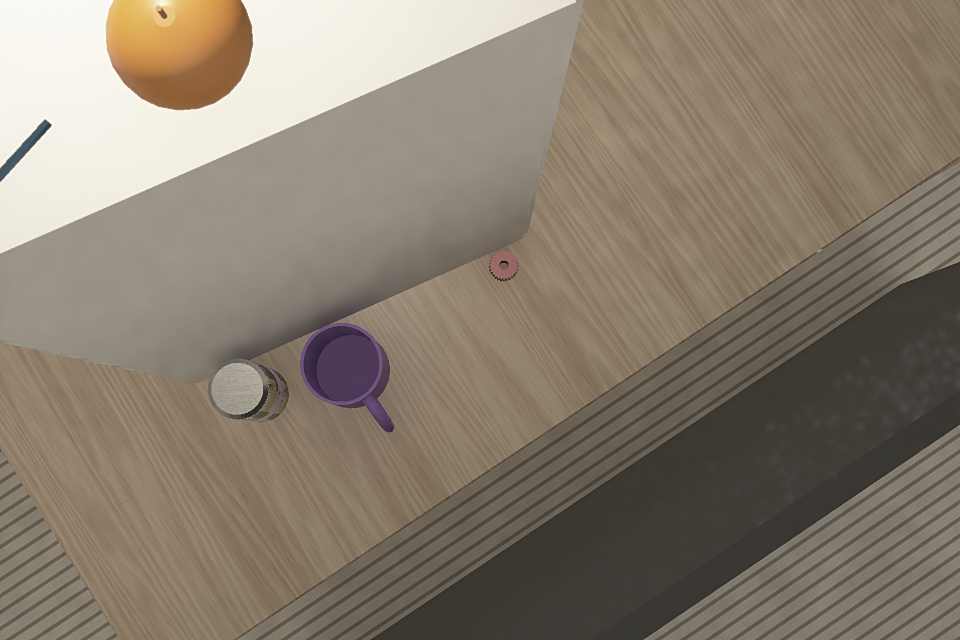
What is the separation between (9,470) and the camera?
205.1 cm

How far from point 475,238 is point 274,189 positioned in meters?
0.480

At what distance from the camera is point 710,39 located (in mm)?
1319

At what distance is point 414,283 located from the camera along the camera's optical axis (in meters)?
1.272

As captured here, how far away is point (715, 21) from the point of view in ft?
4.332

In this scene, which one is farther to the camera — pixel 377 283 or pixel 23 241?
pixel 377 283

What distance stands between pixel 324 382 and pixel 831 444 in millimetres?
485

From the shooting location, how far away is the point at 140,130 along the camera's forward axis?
1.966 feet

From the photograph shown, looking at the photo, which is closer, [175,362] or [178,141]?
[178,141]

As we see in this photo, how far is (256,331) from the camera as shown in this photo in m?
1.134

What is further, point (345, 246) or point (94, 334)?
point (345, 246)

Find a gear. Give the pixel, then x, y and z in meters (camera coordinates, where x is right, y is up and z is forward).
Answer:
(508, 261), at (0.028, 0.056, 1.279)

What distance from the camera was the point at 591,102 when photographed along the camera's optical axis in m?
1.312

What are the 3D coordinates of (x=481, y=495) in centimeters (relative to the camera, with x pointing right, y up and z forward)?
(0.2, -27.1, 205.0)

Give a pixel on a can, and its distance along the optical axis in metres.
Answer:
(247, 391), 1.150 metres

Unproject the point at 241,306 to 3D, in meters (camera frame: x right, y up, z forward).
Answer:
(-0.177, 0.010, 0.987)

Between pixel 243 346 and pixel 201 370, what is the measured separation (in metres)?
0.058

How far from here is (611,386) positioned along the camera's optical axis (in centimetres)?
128.6

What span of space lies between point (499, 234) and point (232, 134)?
61.9 centimetres
